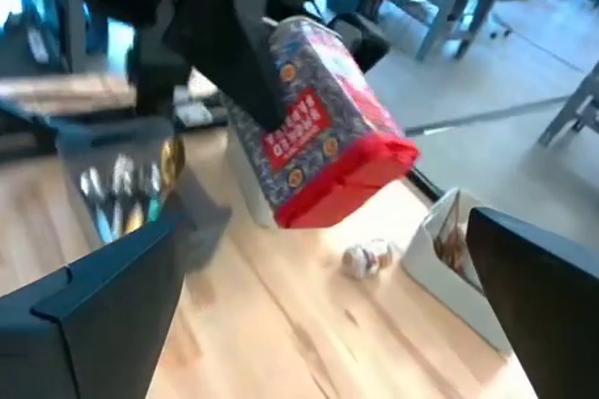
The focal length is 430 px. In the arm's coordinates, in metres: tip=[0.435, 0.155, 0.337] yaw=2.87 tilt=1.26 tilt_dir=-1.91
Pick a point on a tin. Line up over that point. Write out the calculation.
Tin: pixel (321, 124)
Going straight down, the gripper lands: below the image
Gap right in the image ≈ 0.002 m
Gap up in the image ≈ 0.072 m
Image right, in the arm's axes = (cos(yaw), sin(yaw)) = (cos(2.87), sin(2.87)) = (-0.963, 0.268)
Image up, in the arm's axes = (-sin(yaw), cos(yaw)) = (-0.268, -0.963)
Move = gap right × image right + gap up × image up = 0.002 × (-0.963, 0.268) + 0.072 × (-0.268, -0.963) = (-0.021, -0.069) m
Target = tip + move = (0.435, 0.155) + (-0.021, -0.069) = (0.414, 0.086) m
Distance to move = √((-0.021)² + (-0.069)²) = 0.072 m
Lined up before the move (within 0.02 m)? 0.072 ≥ 0.02, so no
